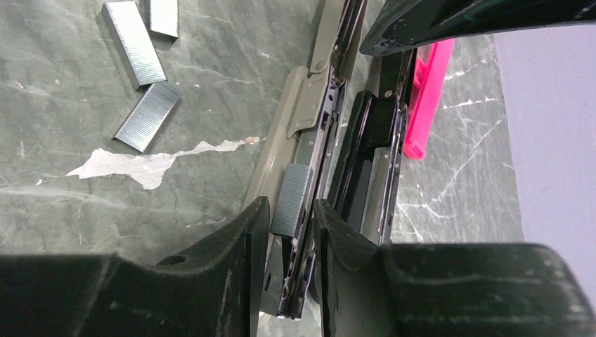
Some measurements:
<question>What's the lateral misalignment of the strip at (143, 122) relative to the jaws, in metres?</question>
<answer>Left by 0.061 metres.</answer>
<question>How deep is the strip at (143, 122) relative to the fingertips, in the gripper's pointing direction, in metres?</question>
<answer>0.013 metres.</answer>
